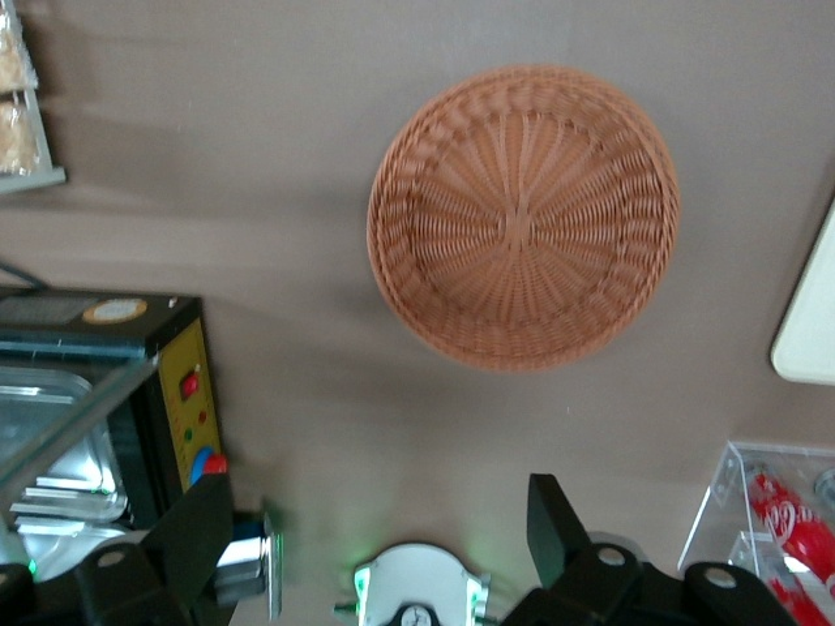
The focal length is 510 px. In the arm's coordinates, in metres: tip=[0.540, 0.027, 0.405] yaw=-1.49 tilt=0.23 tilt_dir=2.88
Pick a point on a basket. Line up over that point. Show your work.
Basket: pixel (523, 208)
Spot straight below the gripper: (435, 230)
Error right in the image ≈ 0.088 m
Error up in the image ≈ 0.024 m
Image right, in the arm's axes = (cos(yaw), sin(yaw)) = (cos(-1.49), sin(-1.49)) = (0.081, -0.997)
Image up, in the arm's axes = (-sin(yaw), cos(yaw)) = (0.997, 0.081)
Move = error right × image right + error up × image up = 0.088 × (0.081, -0.997) + 0.024 × (0.997, 0.081) = (0.031, -0.086) m
New position = tip + move = (0.540, 0.027) + (0.031, -0.086) = (0.571, -0.059) m
Distance to move = √(0.031² + (-0.086)²) = 0.091 m
Lined up before the move (within 0.02 m)? 0.091 ≥ 0.02, so no
